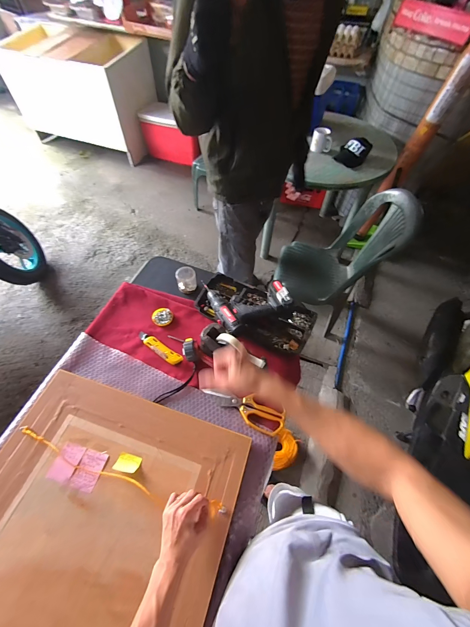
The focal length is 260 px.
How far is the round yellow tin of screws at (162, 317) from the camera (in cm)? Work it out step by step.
Opposite edges: (151, 317), (174, 317)
Actual size parallel to the image plane ≈ 7.2 cm
Apparent size = 174 - 151 = 23 px
Distance = focal length * actual size / apparent size = 260 * 7.2 / 23 = 81.4 cm
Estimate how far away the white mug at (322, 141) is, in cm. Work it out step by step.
Opposite edges: (320, 127), (320, 153)
Actual size parallel to the image plane ≈ 15.4 cm
Apparent size = 153 - 127 = 26 px
Distance = focal length * actual size / apparent size = 260 * 15.4 / 26 = 154.0 cm
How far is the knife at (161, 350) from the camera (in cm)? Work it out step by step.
Opposite edges: (139, 334), (180, 363)
Actual size parallel to the image plane ≈ 14.9 cm
Apparent size = sqrt((180 - 139)^2 + (363 - 334)^2) = 50 px
Distance = focal length * actual size / apparent size = 260 * 14.9 / 50 = 77.5 cm
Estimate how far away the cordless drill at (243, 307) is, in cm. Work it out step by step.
Opposite edges: (211, 311), (285, 287)
Actual size parallel to the image plane ≈ 23.9 cm
Apparent size = sqrt((285 - 211)^2 + (311 - 287)^2) = 78 px
Distance = focal length * actual size / apparent size = 260 * 23.9 / 78 = 79.7 cm
